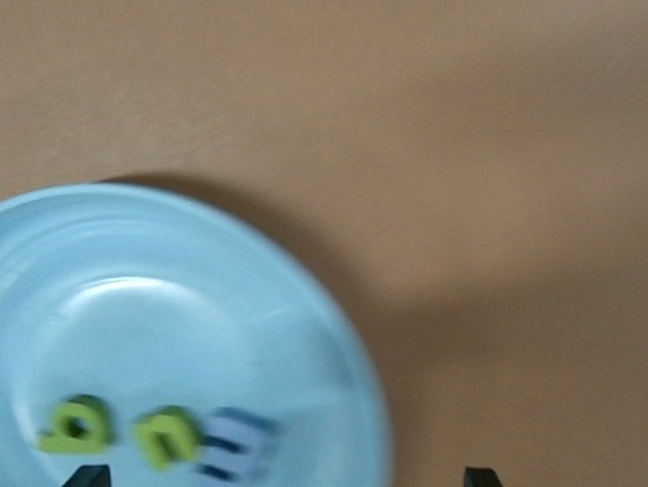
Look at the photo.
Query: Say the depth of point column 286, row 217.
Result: Depth: 22.5 centimetres.
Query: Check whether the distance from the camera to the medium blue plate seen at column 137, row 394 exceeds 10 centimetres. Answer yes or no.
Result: Yes
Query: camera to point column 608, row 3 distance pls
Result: 19.9 centimetres.
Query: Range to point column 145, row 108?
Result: That's 22.4 centimetres.
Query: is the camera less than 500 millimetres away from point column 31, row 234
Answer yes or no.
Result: Yes
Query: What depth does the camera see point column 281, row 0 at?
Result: Roughly 21.1 centimetres.
